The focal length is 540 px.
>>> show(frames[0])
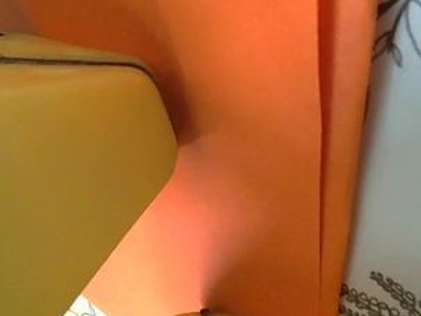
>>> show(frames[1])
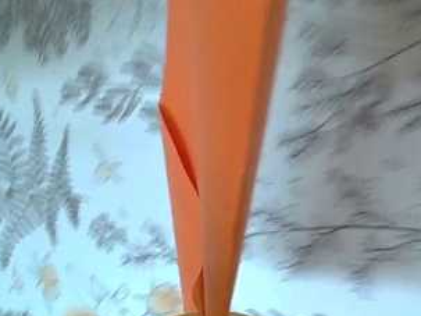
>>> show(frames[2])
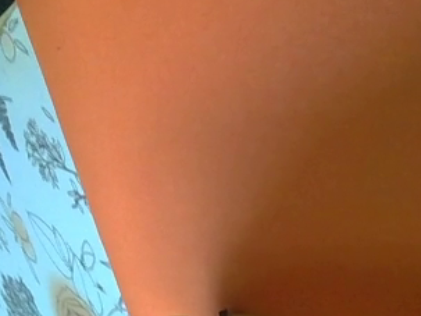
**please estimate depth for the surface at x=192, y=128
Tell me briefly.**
Estimated at 3.3 inches.

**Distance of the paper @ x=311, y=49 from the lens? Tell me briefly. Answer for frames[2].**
Around 2.4 inches.

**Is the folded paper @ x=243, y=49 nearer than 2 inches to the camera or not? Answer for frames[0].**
no

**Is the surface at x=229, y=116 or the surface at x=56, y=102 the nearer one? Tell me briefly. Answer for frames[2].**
I'd say the surface at x=229, y=116.

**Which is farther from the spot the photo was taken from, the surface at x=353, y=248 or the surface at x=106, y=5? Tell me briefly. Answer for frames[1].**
That's the surface at x=106, y=5.

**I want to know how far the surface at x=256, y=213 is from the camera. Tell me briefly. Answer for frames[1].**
The depth is 8.5 inches.

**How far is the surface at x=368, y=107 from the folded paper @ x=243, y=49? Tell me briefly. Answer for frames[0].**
It comes to 0.6 inches.

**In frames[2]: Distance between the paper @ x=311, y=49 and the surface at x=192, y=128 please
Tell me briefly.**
Straight line: 1.1 inches.

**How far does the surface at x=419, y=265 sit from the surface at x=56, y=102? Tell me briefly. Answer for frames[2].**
~3.2 inches

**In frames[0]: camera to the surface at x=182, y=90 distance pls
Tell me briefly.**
3.0 inches.

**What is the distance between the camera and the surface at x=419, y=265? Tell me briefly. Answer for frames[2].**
The depth is 2.4 inches.

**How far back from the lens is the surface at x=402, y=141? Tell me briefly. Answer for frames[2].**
It's 2.3 inches away.

